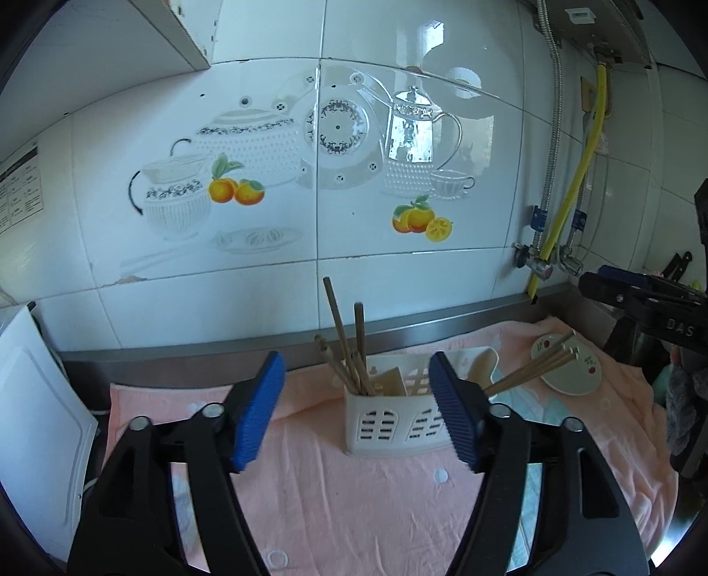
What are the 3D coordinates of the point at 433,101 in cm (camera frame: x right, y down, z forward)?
(9.8, -23.8, 28.2)

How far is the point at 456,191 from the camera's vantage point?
1.163 feet

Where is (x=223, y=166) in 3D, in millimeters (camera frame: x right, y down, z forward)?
(-146, -131, 252)

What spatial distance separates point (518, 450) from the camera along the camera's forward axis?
6.2 cm

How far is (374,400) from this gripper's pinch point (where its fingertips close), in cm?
15.1

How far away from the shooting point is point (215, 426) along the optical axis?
0.073 metres

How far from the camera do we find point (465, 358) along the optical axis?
1.072ft

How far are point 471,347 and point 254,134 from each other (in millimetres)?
474

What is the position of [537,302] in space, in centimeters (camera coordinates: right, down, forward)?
(40.1, 3.5, 51.0)

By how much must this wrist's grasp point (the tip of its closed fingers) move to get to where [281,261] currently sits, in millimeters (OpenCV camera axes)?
(-93, -65, 197)

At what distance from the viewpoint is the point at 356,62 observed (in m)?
0.235

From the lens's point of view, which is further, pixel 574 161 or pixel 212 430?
pixel 574 161

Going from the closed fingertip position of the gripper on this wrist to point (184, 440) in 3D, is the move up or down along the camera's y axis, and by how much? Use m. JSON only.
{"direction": "down", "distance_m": 0.017}

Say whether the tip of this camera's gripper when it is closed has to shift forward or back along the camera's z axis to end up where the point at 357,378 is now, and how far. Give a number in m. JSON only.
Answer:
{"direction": "forward", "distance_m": 0.118}

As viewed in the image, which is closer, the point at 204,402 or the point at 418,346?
the point at 204,402

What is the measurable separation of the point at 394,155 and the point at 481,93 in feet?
0.586

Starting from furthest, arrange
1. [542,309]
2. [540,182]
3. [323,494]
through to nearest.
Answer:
1. [542,309]
2. [540,182]
3. [323,494]

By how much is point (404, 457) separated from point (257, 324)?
0.276 metres

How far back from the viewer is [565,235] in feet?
1.462

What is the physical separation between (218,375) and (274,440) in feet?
0.402

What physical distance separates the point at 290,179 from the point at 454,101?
24.3 cm

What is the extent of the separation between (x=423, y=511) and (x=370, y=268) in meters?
0.335

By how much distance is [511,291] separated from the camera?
1.636 ft

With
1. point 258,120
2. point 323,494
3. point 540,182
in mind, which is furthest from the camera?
point 540,182

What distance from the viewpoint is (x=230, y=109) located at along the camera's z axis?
0.223m

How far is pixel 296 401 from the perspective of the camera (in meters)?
0.367

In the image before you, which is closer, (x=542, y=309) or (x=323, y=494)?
(x=323, y=494)
